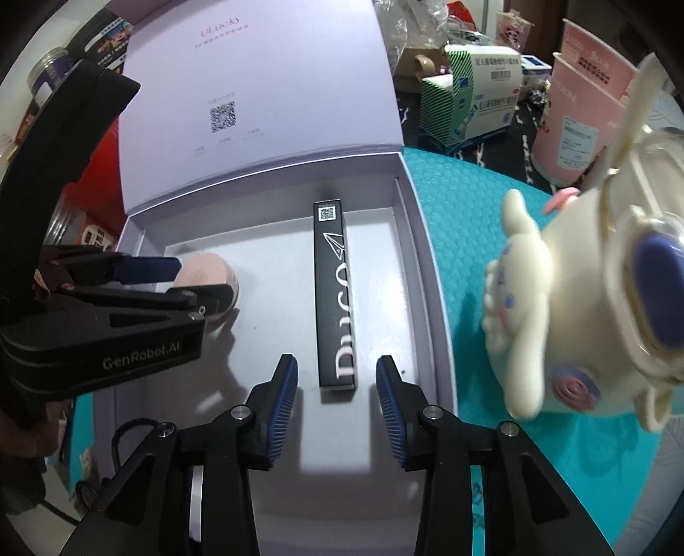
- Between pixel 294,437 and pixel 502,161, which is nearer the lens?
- Pixel 294,437.
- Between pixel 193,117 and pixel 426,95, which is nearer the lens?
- Pixel 193,117.
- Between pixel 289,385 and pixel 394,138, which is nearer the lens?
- Pixel 289,385.
